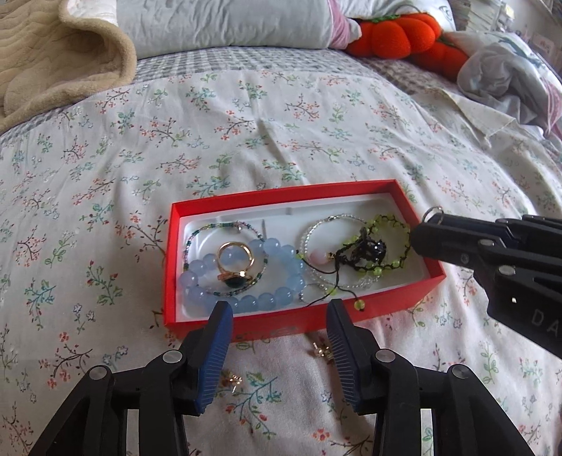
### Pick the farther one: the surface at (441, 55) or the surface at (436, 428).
the surface at (441, 55)

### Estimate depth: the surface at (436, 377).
0.067 m

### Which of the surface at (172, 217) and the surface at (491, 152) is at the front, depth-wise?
the surface at (172, 217)

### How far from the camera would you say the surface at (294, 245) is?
0.186 m

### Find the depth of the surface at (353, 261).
0.174 m

